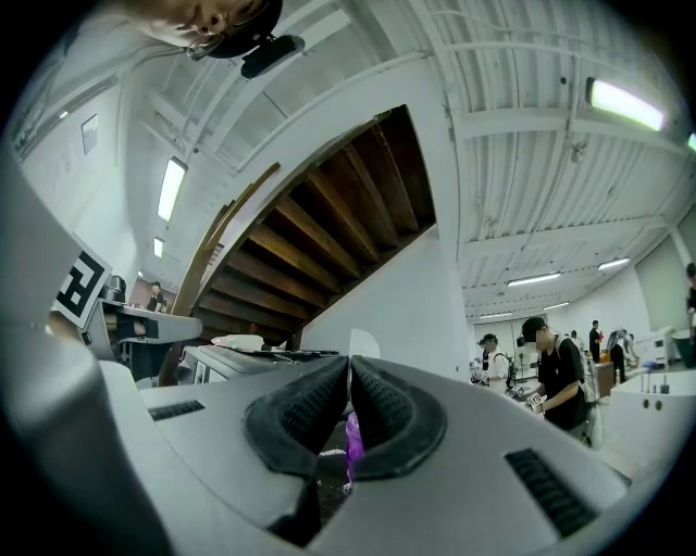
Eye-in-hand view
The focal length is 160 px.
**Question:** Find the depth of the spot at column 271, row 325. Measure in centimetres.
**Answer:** Depth: 178.1 centimetres.

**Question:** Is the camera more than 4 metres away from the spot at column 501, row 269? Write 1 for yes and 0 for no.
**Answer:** 0

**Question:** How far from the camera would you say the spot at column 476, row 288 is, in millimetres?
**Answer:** Roughly 3291 millimetres from the viewpoint.

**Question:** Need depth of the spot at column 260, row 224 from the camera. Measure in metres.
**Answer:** Its depth is about 1.059 metres.

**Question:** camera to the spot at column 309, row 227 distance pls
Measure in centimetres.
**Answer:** Estimated at 119.4 centimetres.

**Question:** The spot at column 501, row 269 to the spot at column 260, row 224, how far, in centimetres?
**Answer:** Roughly 392.6 centimetres.

